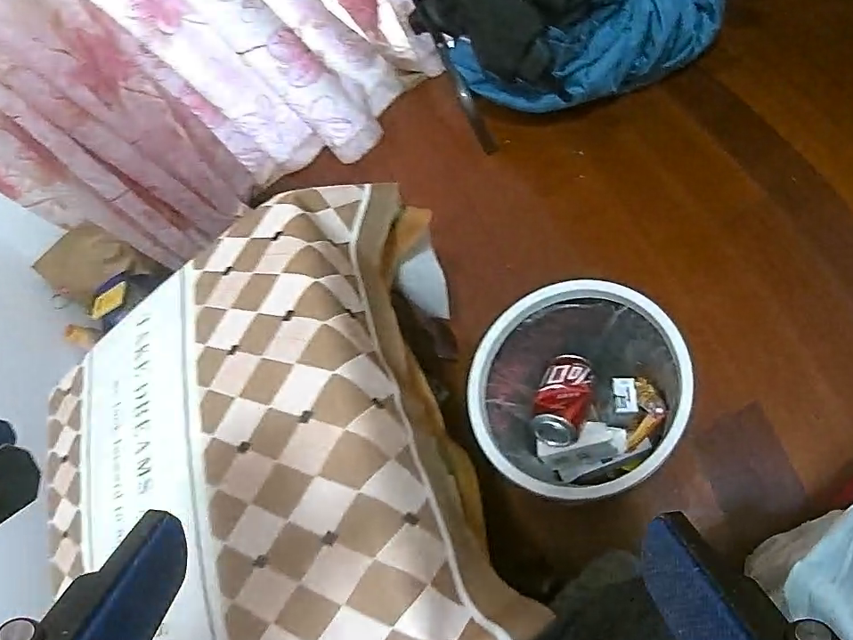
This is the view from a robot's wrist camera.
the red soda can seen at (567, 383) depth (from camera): 67 centimetres.
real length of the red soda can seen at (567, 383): 12 centimetres.
